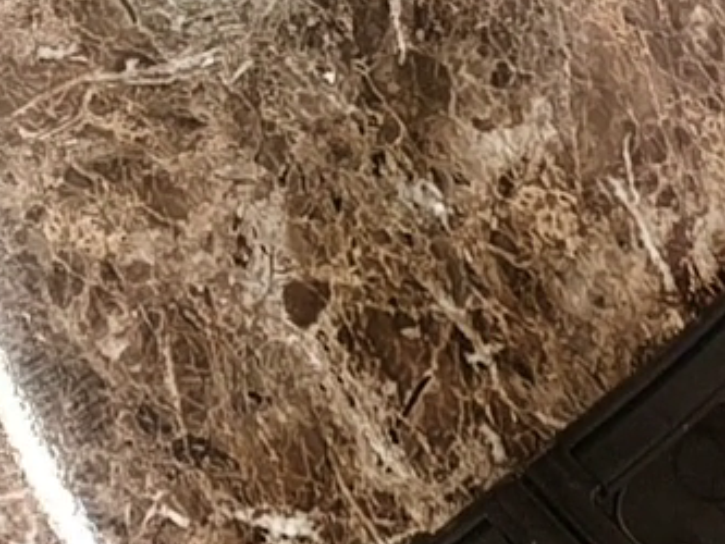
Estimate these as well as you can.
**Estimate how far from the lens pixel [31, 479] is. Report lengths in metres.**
0.241

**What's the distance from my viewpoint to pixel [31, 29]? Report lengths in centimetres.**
25.1

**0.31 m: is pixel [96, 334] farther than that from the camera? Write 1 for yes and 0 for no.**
0

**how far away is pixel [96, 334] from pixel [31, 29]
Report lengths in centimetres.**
11.5

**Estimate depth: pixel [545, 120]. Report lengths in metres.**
0.262

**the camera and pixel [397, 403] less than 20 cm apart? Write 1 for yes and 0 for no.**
0

